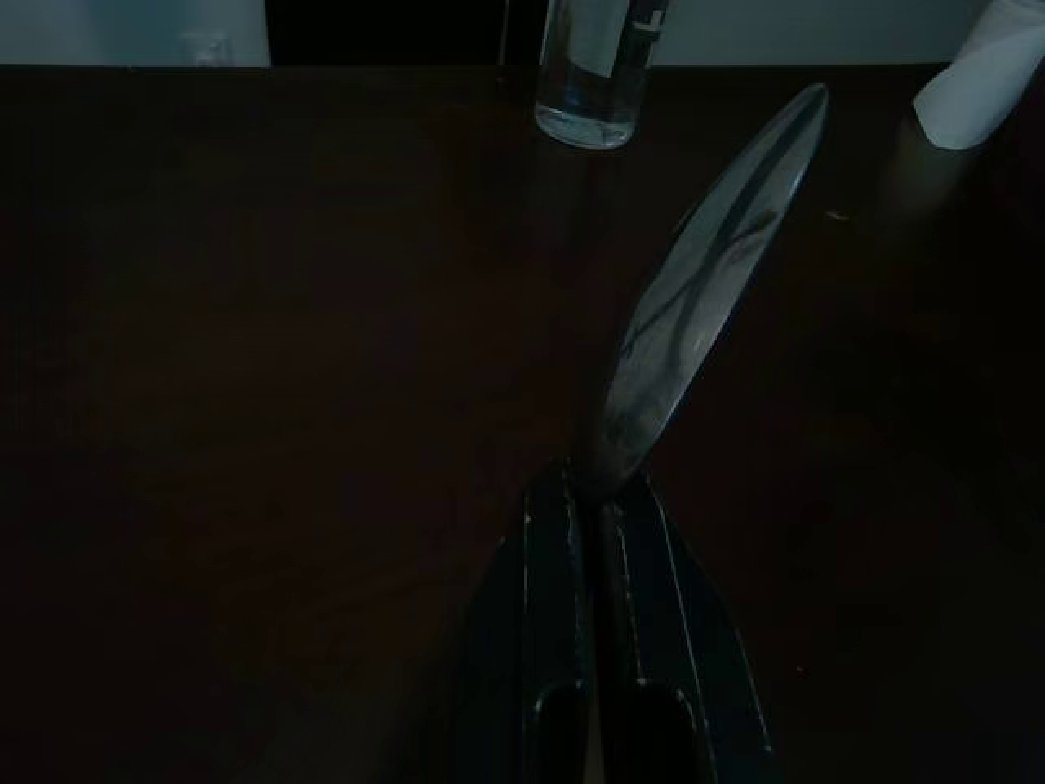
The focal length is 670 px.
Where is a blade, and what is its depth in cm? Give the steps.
Position in the image: (702, 278)
Opposite edges: (665, 260), (737, 301)
Size in pixels = √((737 - 665)² + (301 - 260)²) = 83 px
Actual size ≈ 1.0 cm
Distance = focal length × actual size / size in pixels = 670 × 1.0 / 83 = 8.1 cm
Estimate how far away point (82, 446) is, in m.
0.231
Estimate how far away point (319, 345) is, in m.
0.284
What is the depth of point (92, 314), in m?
0.275
